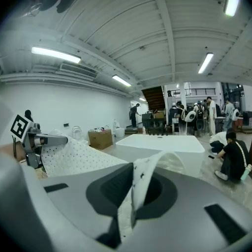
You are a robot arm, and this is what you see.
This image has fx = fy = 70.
### Is the spot at pixel (102, 76) less than 1.2 meters away from where the picture was taken?
no

### How much distance separates the camera from the spot at pixel (126, 131)?
roughly 4.71 meters

### I wonder if the spot at pixel (168, 66) is further away from the camera than the spot at pixel (127, 113).
no

### What is the distance between the camera and the spot at pixel (129, 66)?
roughly 2.32 meters

### Now find how far the spot at pixel (129, 66) is from the spot at pixel (184, 163).
roughly 3.21 meters

